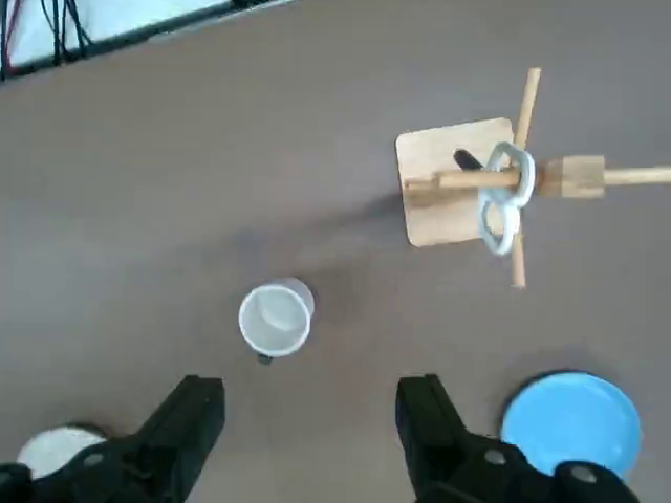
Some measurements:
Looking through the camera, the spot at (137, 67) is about 58.1 centimeters away.
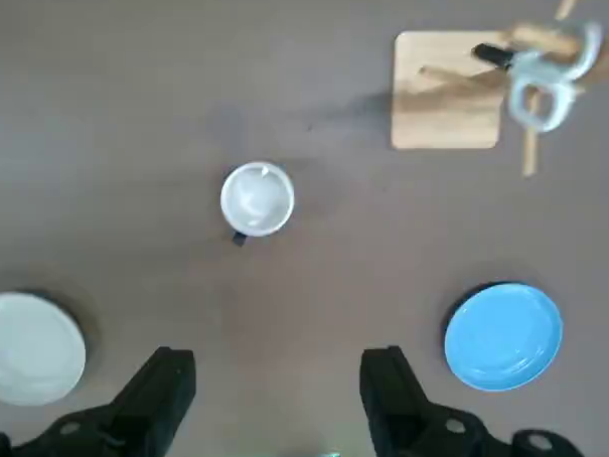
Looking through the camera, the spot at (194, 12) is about 53.8 centimeters away.
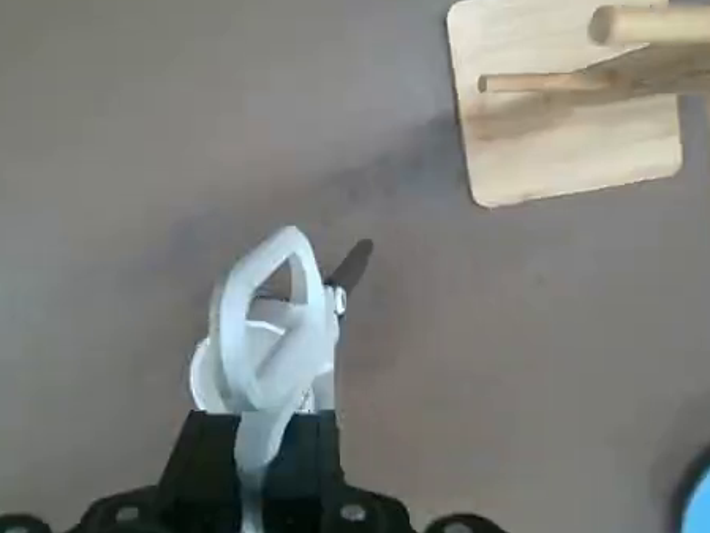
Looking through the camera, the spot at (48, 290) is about 53.2 centimeters away.
